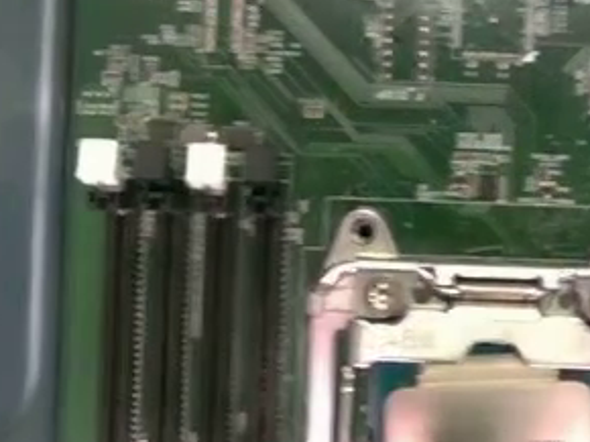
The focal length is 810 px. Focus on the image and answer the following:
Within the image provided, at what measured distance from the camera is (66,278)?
0.578 ft

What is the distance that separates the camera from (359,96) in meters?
0.17

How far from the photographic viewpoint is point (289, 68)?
0.17 metres

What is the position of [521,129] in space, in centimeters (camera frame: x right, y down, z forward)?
(4.7, -1.9, 16.4)

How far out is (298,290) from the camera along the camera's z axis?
170 millimetres

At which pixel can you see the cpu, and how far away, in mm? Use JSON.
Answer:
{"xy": [491, 430], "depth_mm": 158}

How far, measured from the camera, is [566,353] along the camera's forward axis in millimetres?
159

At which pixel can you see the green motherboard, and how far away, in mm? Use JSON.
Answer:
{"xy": [466, 58], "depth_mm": 166}

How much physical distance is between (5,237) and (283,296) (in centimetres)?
5.4

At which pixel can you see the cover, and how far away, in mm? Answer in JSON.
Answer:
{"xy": [477, 294], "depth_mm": 162}

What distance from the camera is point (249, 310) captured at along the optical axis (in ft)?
0.56

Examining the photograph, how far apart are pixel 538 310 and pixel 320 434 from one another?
0.169 ft

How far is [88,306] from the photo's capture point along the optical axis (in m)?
0.18

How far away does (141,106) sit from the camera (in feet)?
0.58

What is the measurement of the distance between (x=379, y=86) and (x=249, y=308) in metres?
0.05

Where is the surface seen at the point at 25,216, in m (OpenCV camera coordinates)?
(-0.052, -0.001, 0.169)
